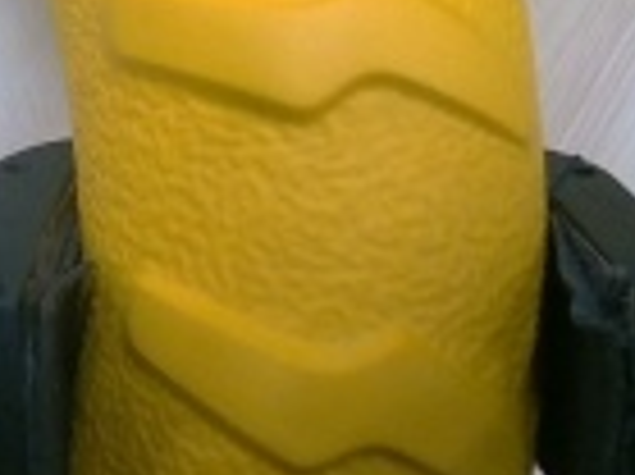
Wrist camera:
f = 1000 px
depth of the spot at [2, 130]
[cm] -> 14.5 cm or so.
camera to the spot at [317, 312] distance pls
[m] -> I'd estimate 0.075 m.
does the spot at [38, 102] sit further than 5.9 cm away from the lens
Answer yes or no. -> Yes.
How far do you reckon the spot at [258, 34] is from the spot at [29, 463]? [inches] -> It's about 1.5 in.
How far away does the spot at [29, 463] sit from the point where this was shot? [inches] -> The camera is 2.9 in from the spot at [29, 463].
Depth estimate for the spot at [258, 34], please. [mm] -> Around 74 mm.
